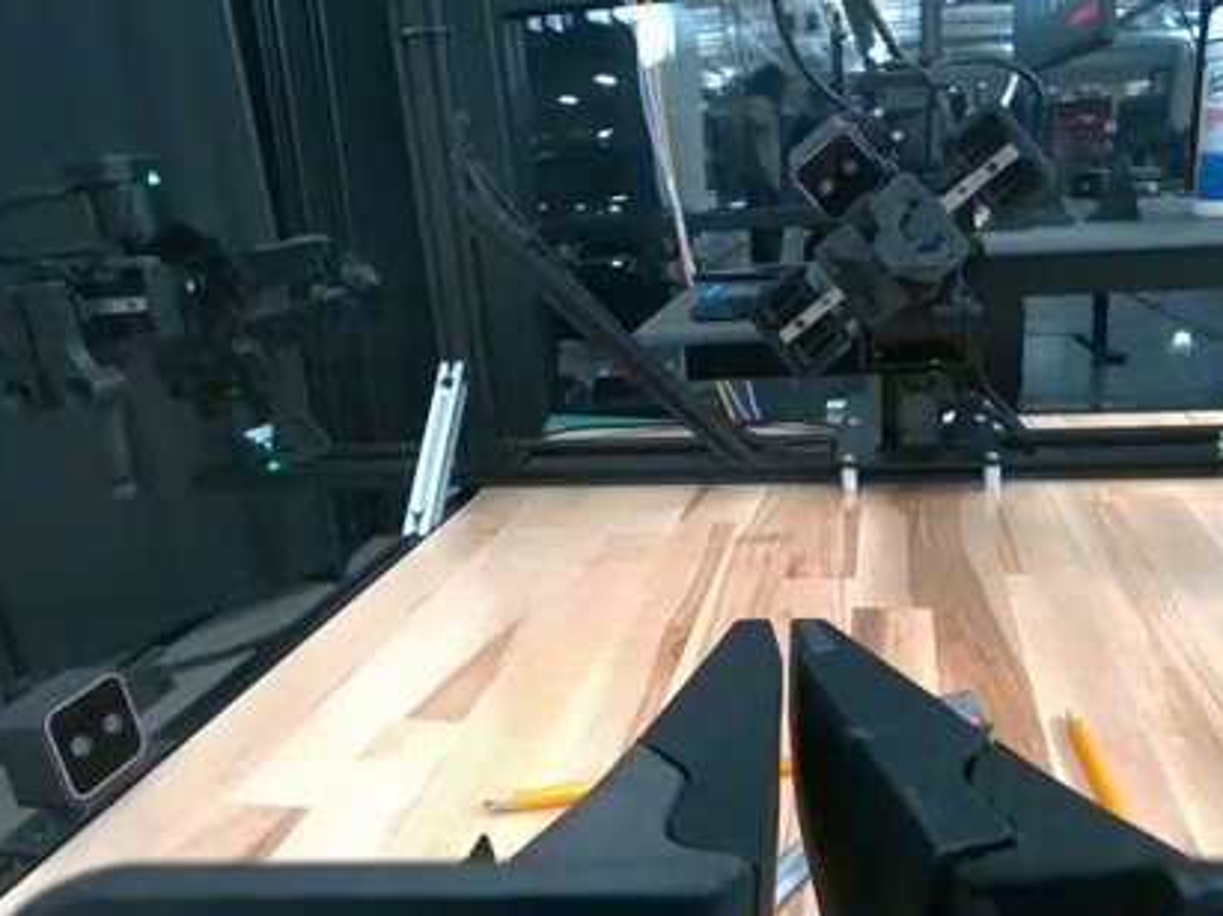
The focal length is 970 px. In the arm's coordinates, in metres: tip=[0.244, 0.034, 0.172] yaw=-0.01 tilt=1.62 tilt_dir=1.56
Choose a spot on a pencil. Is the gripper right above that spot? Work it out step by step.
Pencil: at (510, 801)
Going straight down, the gripper lands: below the image
Offset right in the image ≈ -0.104 m
Offset up in the image ≈ 0.242 m
Image right, in the arm's axes = (cos(yaw), sin(yaw)) = (cos(-0.01), sin(-0.01)) = (1.000, -0.010)
Image up, in the arm's axes = (-sin(yaw), cos(yaw)) = (0.010, 1.000)
Move = offset right × image right + offset up × image up = -0.104 × (1.000, -0.010) + 0.242 × (0.010, 1.000) = (-0.102, 0.243) m
New position = tip + move = (0.244, 0.034) + (-0.102, 0.243) = (0.142, 0.277) m
Length of the move = √((-0.102)² + 0.243²) = 0.264 m
Lined up (within 0.02 m)? 0.264 ≥ 0.02, so no
